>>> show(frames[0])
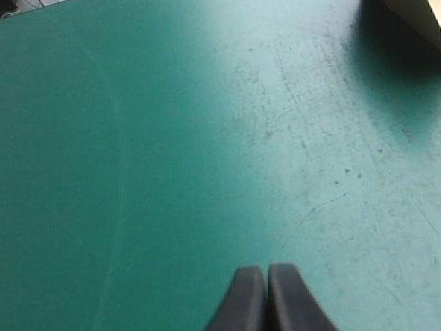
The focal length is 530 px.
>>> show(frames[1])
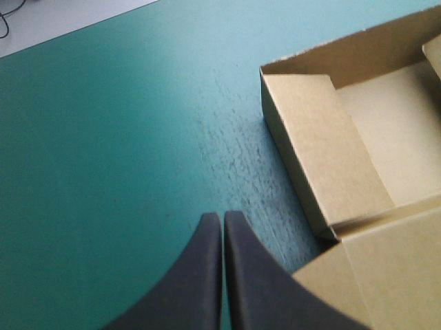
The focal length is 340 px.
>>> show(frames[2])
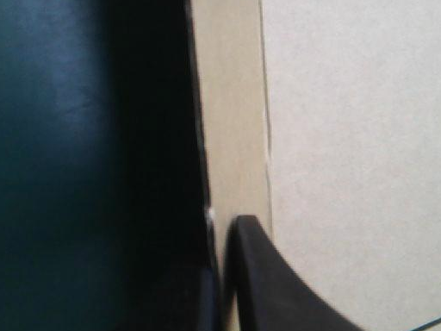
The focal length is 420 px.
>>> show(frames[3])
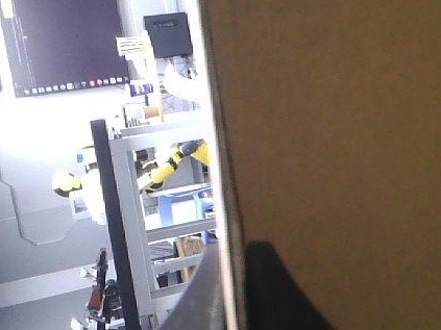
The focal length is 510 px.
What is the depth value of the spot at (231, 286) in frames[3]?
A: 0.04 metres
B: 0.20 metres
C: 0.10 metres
C

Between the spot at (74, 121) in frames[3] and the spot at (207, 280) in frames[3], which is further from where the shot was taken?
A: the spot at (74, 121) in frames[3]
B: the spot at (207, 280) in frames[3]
A

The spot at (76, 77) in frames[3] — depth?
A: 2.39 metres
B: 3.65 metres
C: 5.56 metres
C

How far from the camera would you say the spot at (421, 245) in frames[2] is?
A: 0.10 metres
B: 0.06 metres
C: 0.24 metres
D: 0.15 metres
C

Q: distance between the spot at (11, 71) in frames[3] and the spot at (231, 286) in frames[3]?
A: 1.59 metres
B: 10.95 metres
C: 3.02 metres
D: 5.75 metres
D

